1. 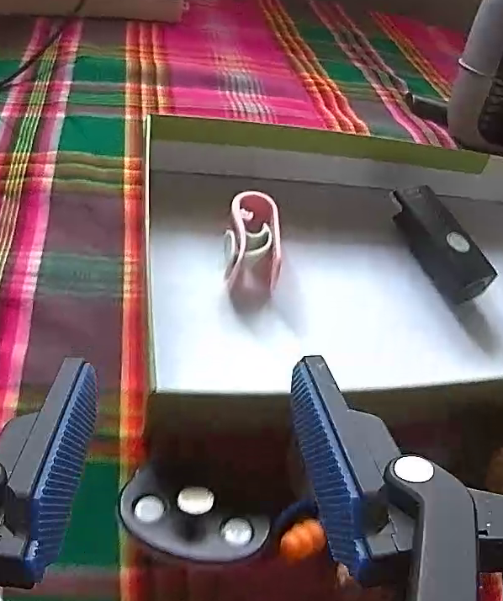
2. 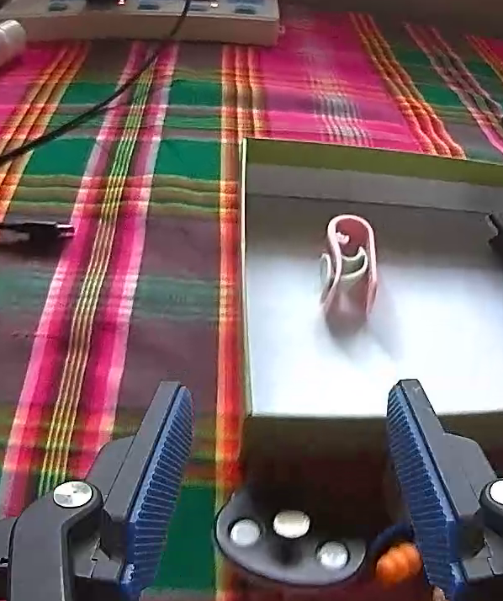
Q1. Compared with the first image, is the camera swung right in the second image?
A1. no

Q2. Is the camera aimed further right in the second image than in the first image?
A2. no

